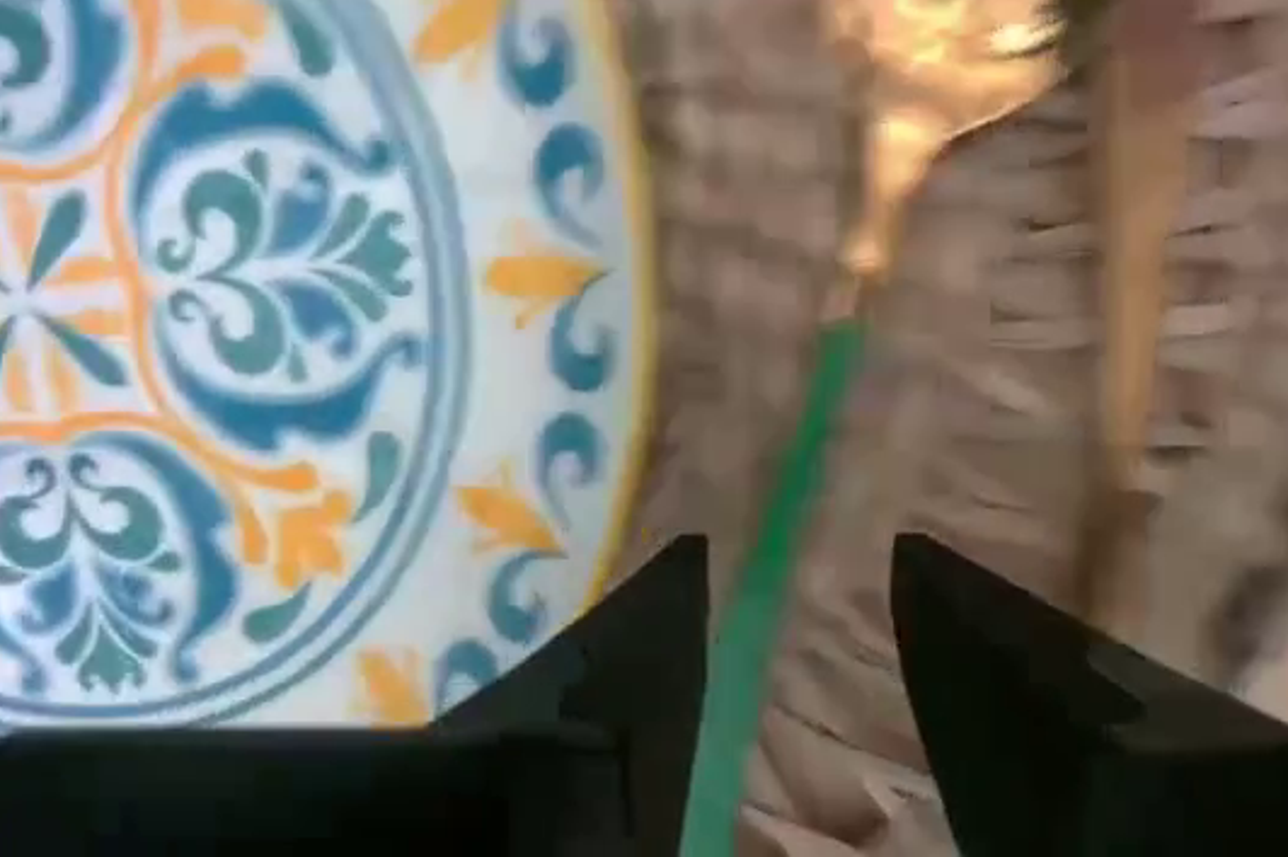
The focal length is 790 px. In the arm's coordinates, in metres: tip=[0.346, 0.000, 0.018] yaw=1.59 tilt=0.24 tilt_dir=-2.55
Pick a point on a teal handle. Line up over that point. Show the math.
Teal handle: pixel (749, 628)
Spot straight below the gripper: (808, 514)
Offset right in the image ~ -0.009 m
Offset up in the image ~ -0.020 m
Image right, in the arm's axes = (cos(yaw), sin(yaw)) = (cos(1.59), sin(1.59)) = (-0.019, 1.000)
Image up, in the arm's axes = (-sin(yaw), cos(yaw)) = (-1.000, -0.019)
Move = offset right * image right + offset up * image up = -0.009 * (-0.019, 1.000) + (-0.020) * (-1.000, -0.019) = (0.020, -0.009) m
Goal = tip + move = (0.346, 0.000) + (0.020, -0.009) = (0.366, -0.009) m
Distance to move = sqrt(0.020**2 + (-0.009)**2) = 0.022 m
Lined up before moving (within 0.02 m)? 0.022 >= 0.02, so no
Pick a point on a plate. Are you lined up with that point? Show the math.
Plate: pixel (190, 543)
Spot straight below the gripper: (808, 514)
Offset right in the image ~ -0.104 m
Offset up in the image ~ -0.005 m
Image right, in the arm's axes = (cos(yaw), sin(yaw)) = (cos(1.59), sin(1.59)) = (-0.019, 1.000)
Image up, in the arm's axes = (-sin(yaw), cos(yaw)) = (-1.000, -0.019)
Move = offset right * image right + offset up * image up = -0.104 * (-0.019, 1.000) + (-0.005) * (-1.000, -0.019) = (0.007, -0.104) m
Goal = tip + move = (0.346, 0.000) + (0.007, -0.104) = (0.353, -0.104) m
Distance to move = sqrt(0.007**2 + (-0.104)**2) = 0.104 m
Lined up (within 0.02 m)? 0.104 >= 0.02, so no
